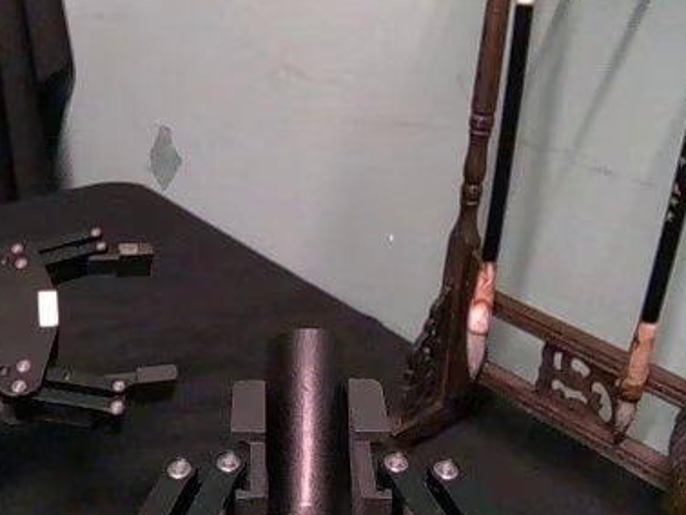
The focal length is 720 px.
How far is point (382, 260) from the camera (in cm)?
56.1
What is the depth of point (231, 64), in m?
0.661
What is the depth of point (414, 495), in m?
0.125
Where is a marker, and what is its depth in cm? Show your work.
Position in the image: (307, 437)
Endpoints: (265, 440), (351, 440)
Apparent size = 351 - 265 = 86 px
Actual size ≈ 1.7 cm
Depth = focal length * actual size / apparent size = 720 * 1.7 / 86 = 14.2 cm
